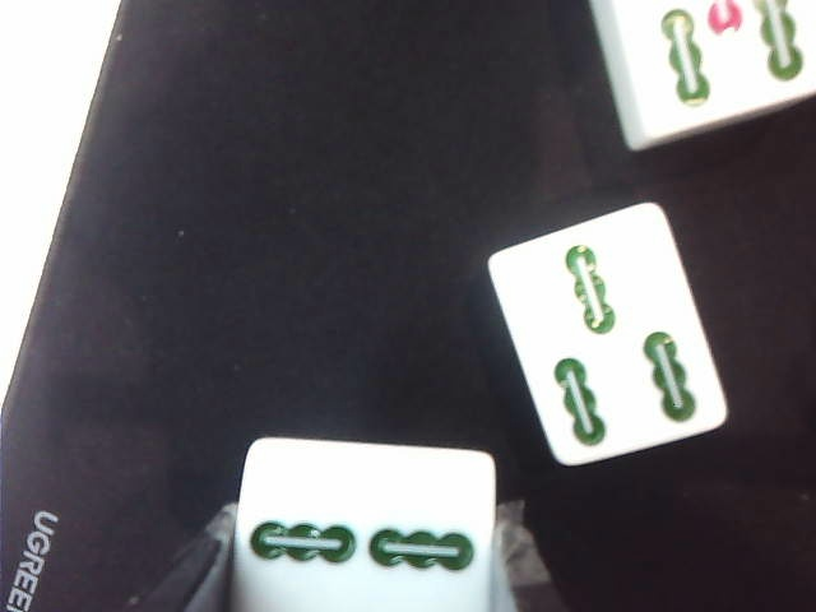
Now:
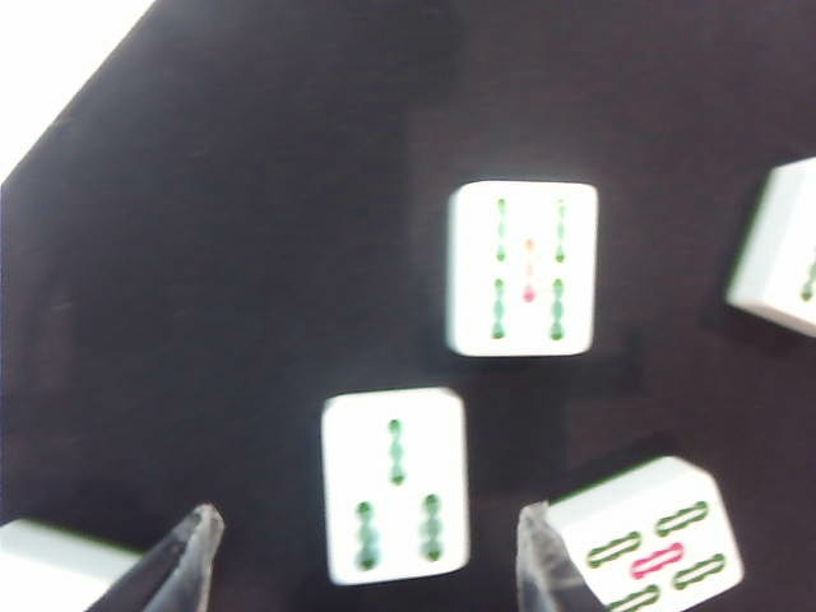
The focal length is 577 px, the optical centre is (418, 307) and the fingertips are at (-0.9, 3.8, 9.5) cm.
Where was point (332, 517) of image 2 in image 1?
[531, 386]
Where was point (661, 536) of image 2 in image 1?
out of view
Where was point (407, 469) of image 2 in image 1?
[613, 309]
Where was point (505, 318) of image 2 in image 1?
[700, 63]
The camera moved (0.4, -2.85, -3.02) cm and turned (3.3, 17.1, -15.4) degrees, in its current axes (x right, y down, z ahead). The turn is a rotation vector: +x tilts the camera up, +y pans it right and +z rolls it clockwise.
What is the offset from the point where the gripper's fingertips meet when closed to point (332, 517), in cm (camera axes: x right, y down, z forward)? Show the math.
Same point in image 1: (531, 386)
Lens distortion: small
Without the rotation = (531, 386) rotated by (-3.3, -17.1, 15.4) degrees = (330, 423)
Parallax in y = 423 − 517 = -94 px
Pixels from centre = 423 − 307 = 116 px
Depth = (focal length × move down − pixels from centre × move ahead) / parallax = (577 × (-2.85) − 116 × (-3.02)) / (-94) = (-1644.45 − (-350.32)) / (-94) = -1294.13 / (-94) = 13.8 cm
Right of the camera = (x − centre x) × depth / focal length = (332 − 418) × 13.8 / 577 = -2.1 cm
Down from the camera = (y − centre y) × depth / focal length = (517 − 307) × 13.8 / 577 = 5.0 cm
Offset = (right, down, depth) − fingertips = (-2.1, 5.0, 13.8) − (-0.9, 3.8, 9.5) = (-1.2, 1.2, 4.3) cm
If I closed now, would that point be between the fingertips? no
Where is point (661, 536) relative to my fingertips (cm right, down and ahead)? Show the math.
Same point in image 1: out of view, so can't triangulate
Depth by eye ≈ 15.3 cm
Right of the camera = (x − centre x) × depth / focal length = (661 − 418) × 15.3 / 577 = 6.4 cm
Down from the camera = (y − centre y) × depth / focal length = (536 − 307) × 15.3 / 577 = 6.1 cm
Offset = (right, down, depth) − fingertips = (6.4, 6.1, 15.3) − (-0.9, 3.8, 9.5) = (7.3, 2.3, 5.8) cm
If I closed now, would that point be between the fingertips? no
